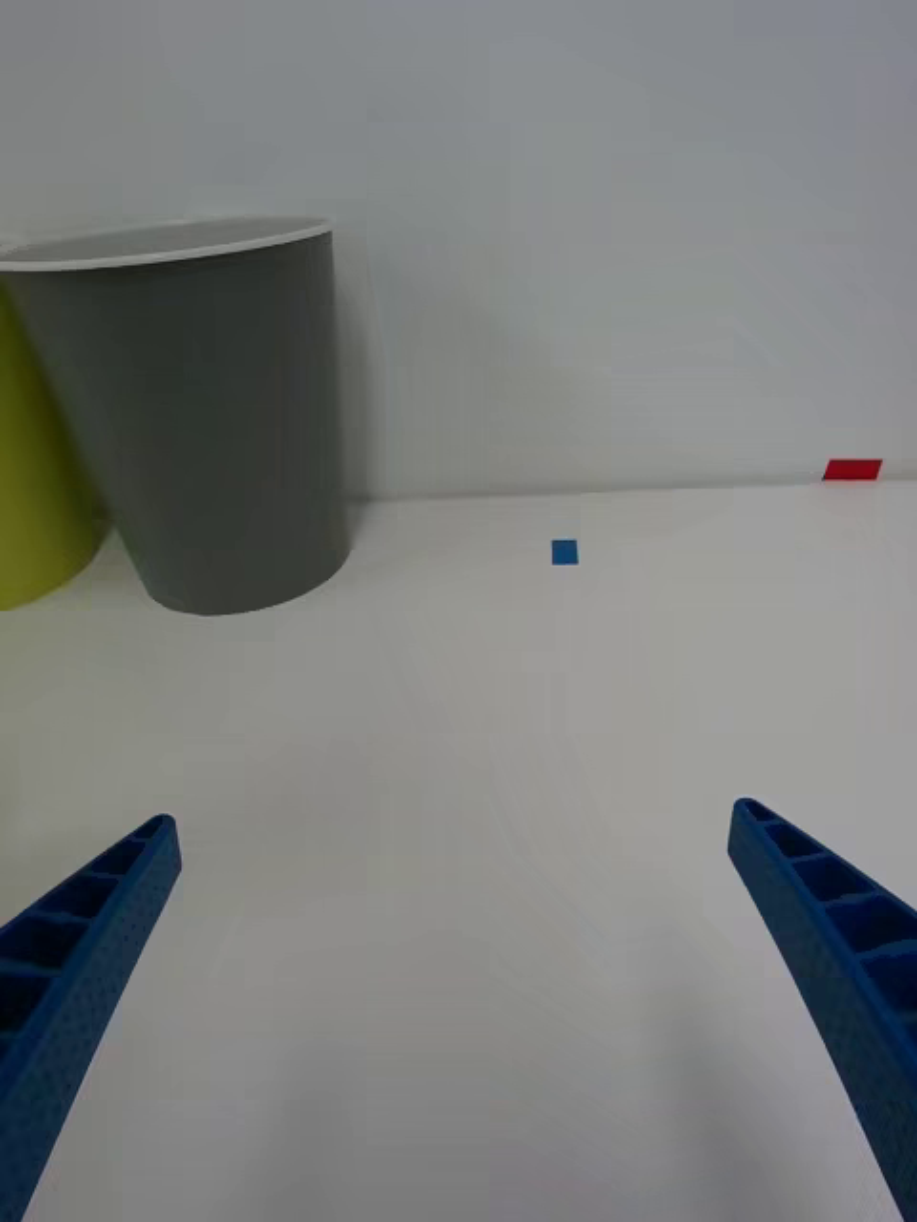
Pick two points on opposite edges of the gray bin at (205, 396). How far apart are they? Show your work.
Physical span ≈ 28.0 cm
Edge pixels: (162, 228), (210, 613)
Span in the image = √((210 − 162)² + (613 − 228)²) = 388 px
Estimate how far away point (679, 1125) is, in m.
0.24
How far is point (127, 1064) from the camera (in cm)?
26.4
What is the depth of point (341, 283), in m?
0.56
